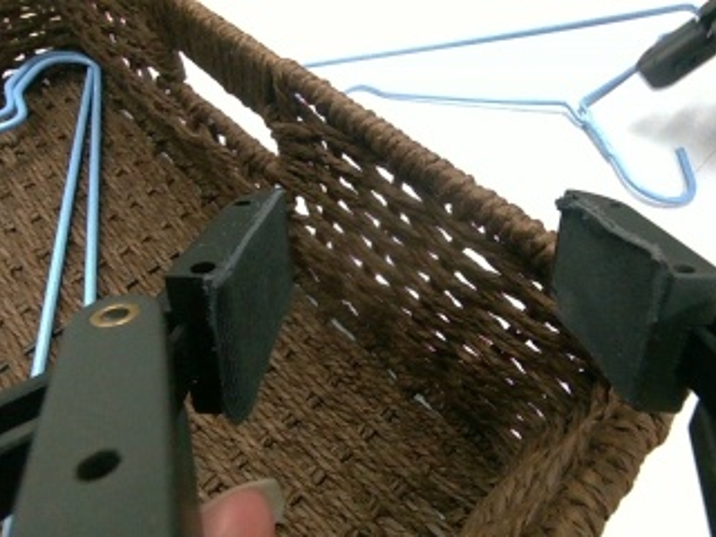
Input: what is distance of the basket floor at (83,168) to the camera
Measure in inches. Answer in JSON.
Output: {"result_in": 11.1}
Input: Between the surface at (649,437) and the surface at (374,45), what's closest to the camera? Answer in JSON.
Output: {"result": "surface at (649,437)"}
Input: With the surface at (173,280) as zero, what's the depth of the surface at (397,50) (inches)? Answer in JSON.
Output: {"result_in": 11.3}
Input: The basket floor at (83,168) from the surface at (649,437), distance (inches)? Answer in JSON.
Output: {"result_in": 11.8}
Input: What's the z-distance of the surface at (403,59) from the camera (inches)? Answer in JSON.
Output: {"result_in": 14.2}
Input: How far off is the surface at (600,139) from whoever took this picture (inches)? Answer in JSON.
Output: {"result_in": 12.4}
